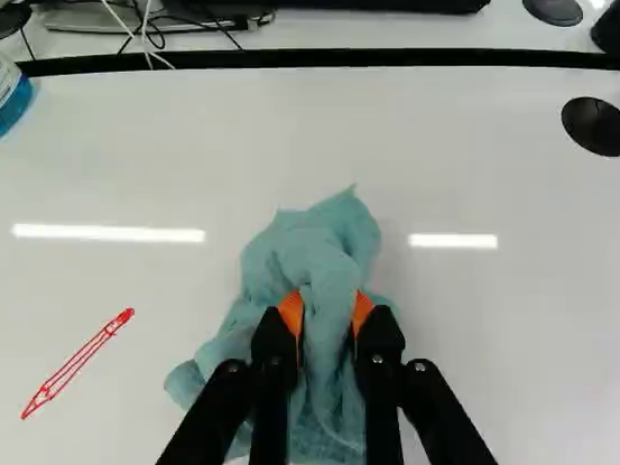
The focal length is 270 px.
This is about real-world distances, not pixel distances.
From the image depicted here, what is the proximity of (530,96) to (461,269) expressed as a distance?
0.248m

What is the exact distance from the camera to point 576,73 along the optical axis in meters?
0.332

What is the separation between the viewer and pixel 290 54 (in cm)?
36.8

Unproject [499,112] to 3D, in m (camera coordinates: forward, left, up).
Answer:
(0.312, -0.223, 0.141)

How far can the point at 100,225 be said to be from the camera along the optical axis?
0.937 ft

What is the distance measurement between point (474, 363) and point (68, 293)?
0.375 m

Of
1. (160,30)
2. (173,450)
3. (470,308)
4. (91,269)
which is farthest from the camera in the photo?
(160,30)

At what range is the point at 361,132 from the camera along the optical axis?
1.025ft

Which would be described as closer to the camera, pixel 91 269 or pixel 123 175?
pixel 91 269

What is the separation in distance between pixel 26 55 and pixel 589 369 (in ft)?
2.477

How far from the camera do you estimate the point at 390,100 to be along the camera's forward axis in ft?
1.077

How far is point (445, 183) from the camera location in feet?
0.918

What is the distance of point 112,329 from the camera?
0.243m

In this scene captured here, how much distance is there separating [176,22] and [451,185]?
410 mm

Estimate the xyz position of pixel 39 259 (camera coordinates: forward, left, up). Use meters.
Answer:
(0.275, 0.270, -0.027)

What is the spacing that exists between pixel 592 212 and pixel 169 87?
1.639 feet

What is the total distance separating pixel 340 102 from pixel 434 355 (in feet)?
0.961

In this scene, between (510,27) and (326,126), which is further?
(510,27)

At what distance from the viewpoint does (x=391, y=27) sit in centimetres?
37.3

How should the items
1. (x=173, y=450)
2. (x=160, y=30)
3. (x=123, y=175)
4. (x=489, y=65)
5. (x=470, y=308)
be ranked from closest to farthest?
1. (x=173, y=450)
2. (x=470, y=308)
3. (x=123, y=175)
4. (x=489, y=65)
5. (x=160, y=30)

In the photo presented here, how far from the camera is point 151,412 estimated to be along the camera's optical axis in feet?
0.697

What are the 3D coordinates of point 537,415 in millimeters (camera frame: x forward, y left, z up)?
(192, -184, -148)

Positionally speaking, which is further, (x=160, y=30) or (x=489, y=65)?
(x=160, y=30)
